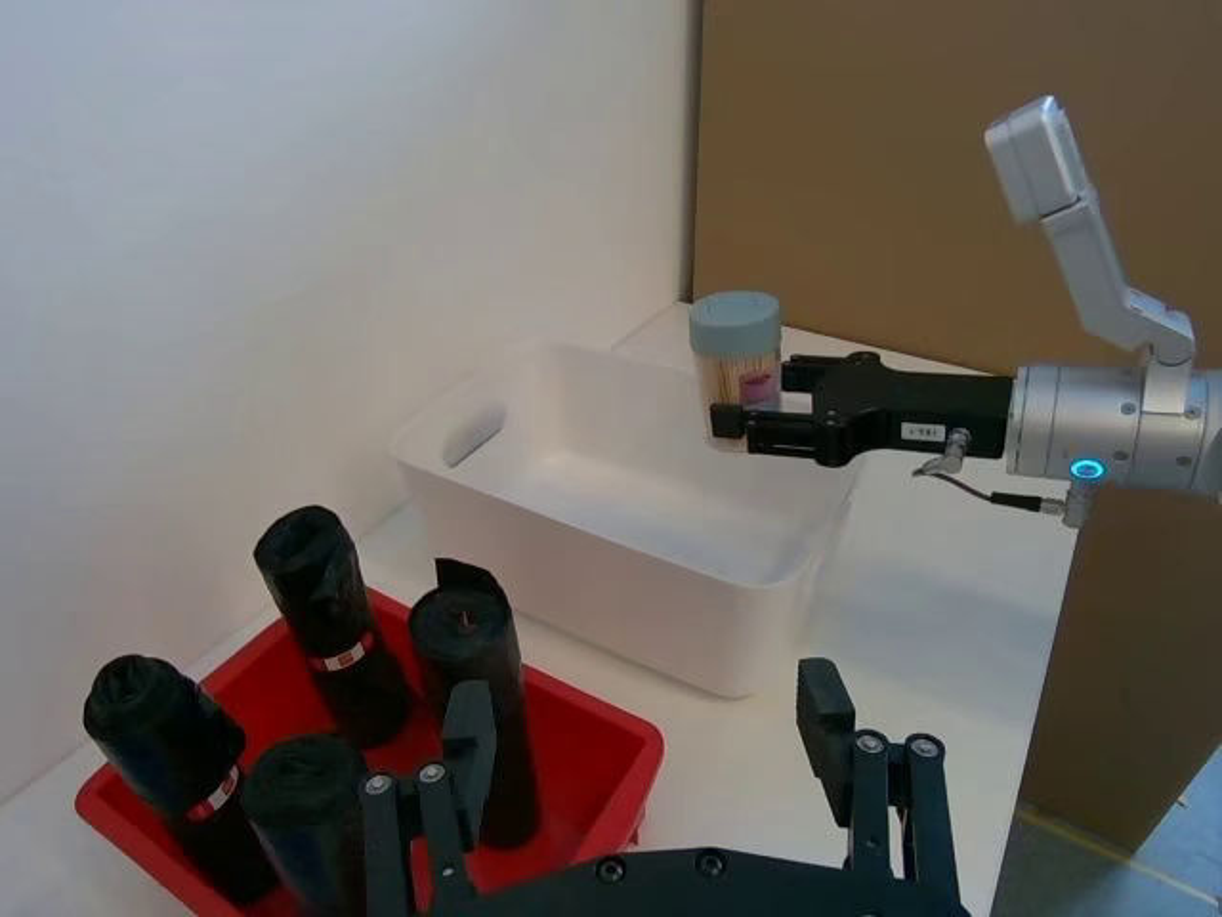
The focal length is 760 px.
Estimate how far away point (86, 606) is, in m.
0.439
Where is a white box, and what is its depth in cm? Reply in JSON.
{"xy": [566, 472], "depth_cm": 67.2}
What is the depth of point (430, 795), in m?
0.149
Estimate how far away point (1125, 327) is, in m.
0.334
